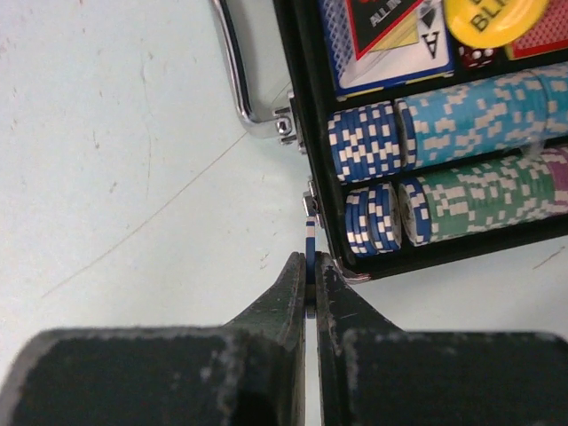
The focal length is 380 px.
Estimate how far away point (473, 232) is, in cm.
21.2
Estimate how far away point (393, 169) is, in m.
0.204
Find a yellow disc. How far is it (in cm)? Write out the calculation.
Pixel: (488, 22)
Endpoints: (447, 24), (534, 24)
Size in pixels = 534 - 447 = 87 px
Real size ≈ 4.1 cm
Distance from the camera = focal length · real size / size in pixels = 380 · 4.1 / 87 = 17.9 cm
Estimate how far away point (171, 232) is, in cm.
24.9
